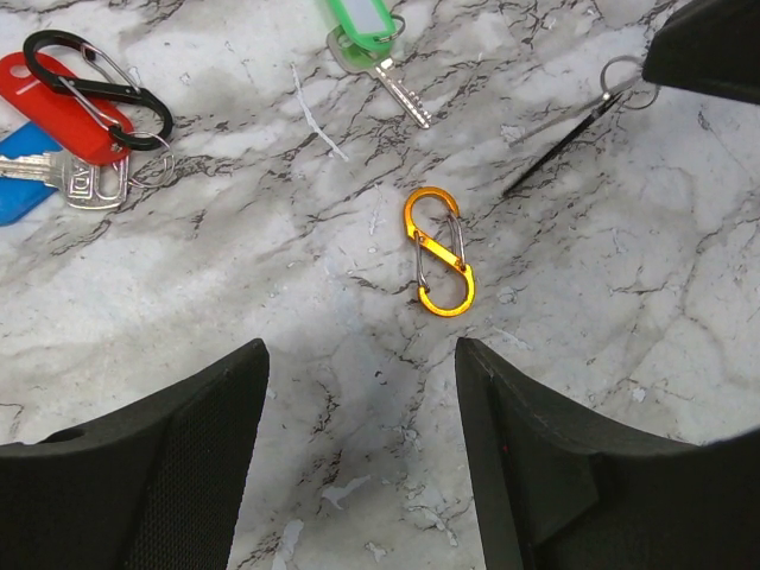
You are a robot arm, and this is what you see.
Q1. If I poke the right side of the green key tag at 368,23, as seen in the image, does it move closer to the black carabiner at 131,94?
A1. yes

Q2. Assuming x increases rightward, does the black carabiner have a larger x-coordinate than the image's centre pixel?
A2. no

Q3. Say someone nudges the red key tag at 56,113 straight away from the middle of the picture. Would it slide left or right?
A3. left

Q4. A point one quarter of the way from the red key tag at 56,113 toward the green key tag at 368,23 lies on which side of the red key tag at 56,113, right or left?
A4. right

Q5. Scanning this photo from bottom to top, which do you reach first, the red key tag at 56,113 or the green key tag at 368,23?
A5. the red key tag

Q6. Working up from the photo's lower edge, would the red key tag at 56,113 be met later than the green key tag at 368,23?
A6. no

